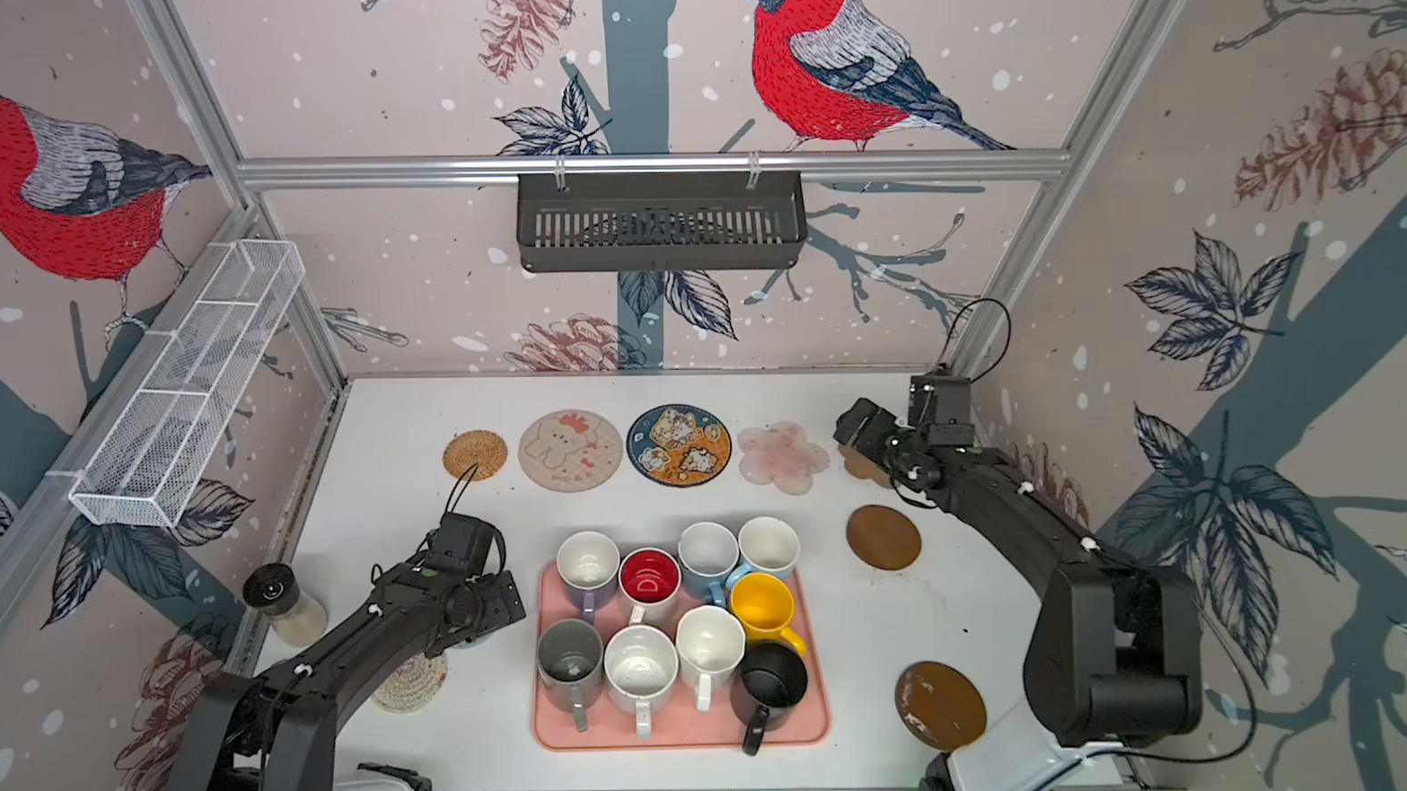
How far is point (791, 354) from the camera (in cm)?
125.9
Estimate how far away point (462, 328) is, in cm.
120.3
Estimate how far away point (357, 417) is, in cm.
118.4
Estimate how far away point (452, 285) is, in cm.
113.3
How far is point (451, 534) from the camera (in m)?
0.73
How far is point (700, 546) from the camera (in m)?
0.92
